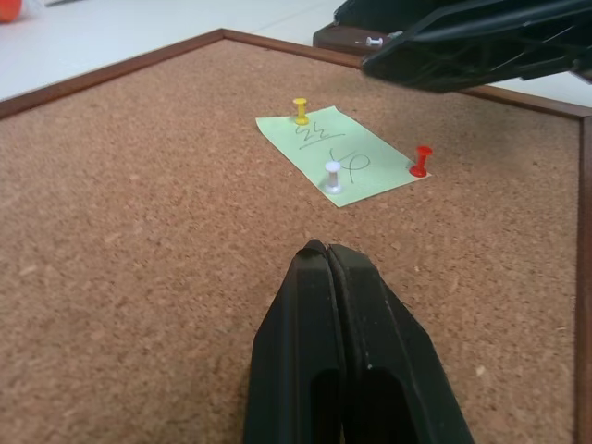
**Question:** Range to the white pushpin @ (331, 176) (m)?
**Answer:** Roughly 0.14 m.

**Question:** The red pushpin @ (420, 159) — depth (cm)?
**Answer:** Close to 15 cm.

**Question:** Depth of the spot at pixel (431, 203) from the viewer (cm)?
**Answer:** It's 14 cm away.

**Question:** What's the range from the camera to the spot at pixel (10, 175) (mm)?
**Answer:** It's about 149 mm away.

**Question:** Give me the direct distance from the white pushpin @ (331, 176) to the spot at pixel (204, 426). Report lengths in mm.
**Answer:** ~96 mm

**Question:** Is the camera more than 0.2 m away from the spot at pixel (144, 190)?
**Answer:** nope

